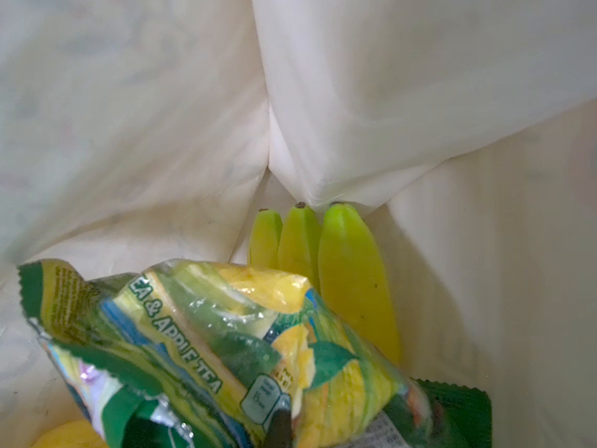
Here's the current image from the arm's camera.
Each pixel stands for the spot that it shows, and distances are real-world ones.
The straight-line distance between the point at <126, 403> and the point at <113, 392> is 0.4 cm.
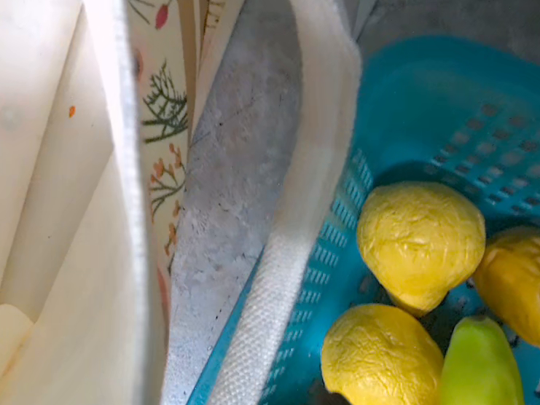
The straight-line distance between the point at <33, 71> and the point at <386, 205> is 22.6 cm.
